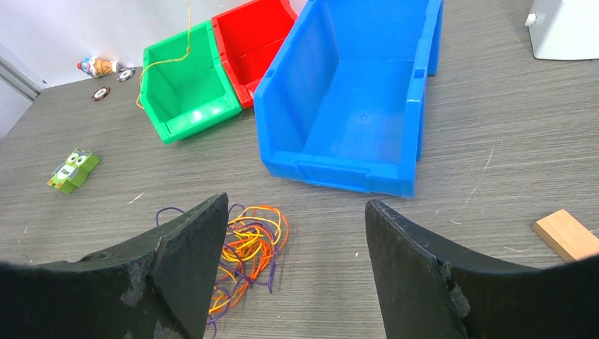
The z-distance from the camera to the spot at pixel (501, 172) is 29 cm.
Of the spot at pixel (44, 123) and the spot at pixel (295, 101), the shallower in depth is the spot at pixel (295, 101).
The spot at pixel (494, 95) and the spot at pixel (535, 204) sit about 14 cm from each other.
